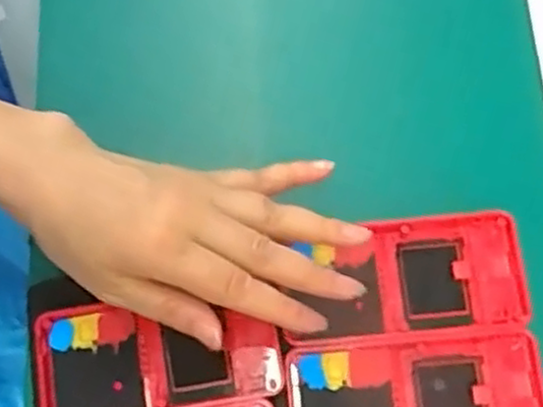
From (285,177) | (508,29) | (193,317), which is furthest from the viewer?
(508,29)

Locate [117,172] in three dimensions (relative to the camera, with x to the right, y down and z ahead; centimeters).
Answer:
(-7.4, -1.5, 34.9)

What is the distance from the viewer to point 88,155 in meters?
0.359

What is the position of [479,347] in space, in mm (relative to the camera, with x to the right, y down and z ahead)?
(104, 72, 364)

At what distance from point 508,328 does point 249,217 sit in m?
0.139

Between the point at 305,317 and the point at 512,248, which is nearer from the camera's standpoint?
the point at 305,317

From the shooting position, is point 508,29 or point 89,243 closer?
point 89,243

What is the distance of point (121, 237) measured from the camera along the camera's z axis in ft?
1.075

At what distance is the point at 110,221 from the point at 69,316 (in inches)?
2.80

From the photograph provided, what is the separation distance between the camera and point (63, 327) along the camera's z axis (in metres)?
0.369

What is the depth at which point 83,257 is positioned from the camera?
1.109 feet

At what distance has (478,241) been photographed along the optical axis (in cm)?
38.8

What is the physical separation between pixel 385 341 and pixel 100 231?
0.149 metres

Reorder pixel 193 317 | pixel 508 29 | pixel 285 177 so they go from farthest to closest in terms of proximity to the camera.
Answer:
pixel 508 29 → pixel 285 177 → pixel 193 317

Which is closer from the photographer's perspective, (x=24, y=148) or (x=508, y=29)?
(x=24, y=148)

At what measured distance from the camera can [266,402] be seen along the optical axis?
352 mm

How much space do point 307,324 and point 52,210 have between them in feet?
0.430

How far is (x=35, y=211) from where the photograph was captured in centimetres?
34.3

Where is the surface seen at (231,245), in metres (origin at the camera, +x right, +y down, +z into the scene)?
(-0.018, 0.019, 0.331)

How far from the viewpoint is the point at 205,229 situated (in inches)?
12.97

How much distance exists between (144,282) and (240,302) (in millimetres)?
47

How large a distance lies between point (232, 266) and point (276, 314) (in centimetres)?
2.9

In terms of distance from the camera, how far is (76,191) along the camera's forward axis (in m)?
0.338
